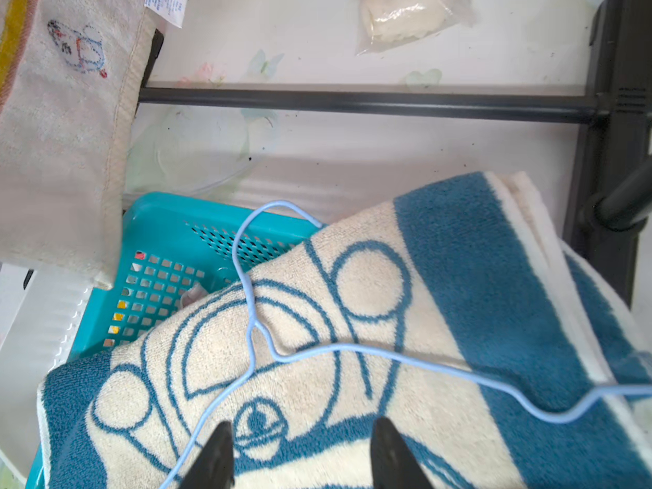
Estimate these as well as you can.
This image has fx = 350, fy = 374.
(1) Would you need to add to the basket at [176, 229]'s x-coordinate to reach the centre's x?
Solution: yes
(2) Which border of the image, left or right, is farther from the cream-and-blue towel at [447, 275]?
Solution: left
